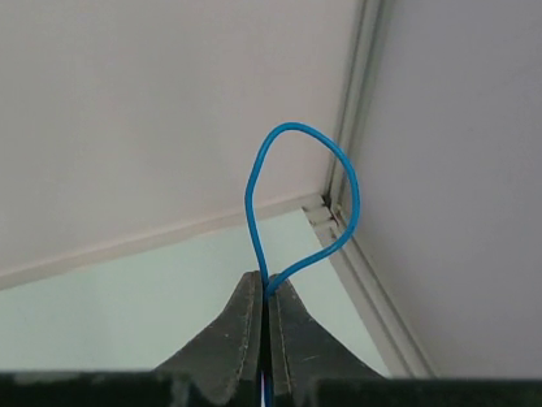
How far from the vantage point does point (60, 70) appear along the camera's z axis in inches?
20.32

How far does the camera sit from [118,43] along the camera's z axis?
51.9 centimetres

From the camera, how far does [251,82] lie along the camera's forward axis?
61.7 centimetres

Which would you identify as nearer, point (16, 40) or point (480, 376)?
point (16, 40)

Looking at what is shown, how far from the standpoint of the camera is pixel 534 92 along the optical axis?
0.423 metres

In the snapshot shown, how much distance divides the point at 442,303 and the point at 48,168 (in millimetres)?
506

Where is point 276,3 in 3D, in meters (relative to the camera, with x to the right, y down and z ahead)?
(0.005, -0.213, 0.550)

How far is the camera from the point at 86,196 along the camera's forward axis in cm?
65.8

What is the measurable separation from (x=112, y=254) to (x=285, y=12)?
407mm

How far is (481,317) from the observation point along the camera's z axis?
560 mm

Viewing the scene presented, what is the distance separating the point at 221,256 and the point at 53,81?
0.326 metres

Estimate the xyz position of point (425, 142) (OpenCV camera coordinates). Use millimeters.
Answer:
(177, -69, 585)

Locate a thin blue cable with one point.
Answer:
[296, 128]

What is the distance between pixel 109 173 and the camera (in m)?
0.641

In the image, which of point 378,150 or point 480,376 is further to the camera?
point 378,150

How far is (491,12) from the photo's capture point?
0.445 m

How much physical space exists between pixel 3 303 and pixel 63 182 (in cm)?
19.1

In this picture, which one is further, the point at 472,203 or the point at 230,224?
the point at 230,224
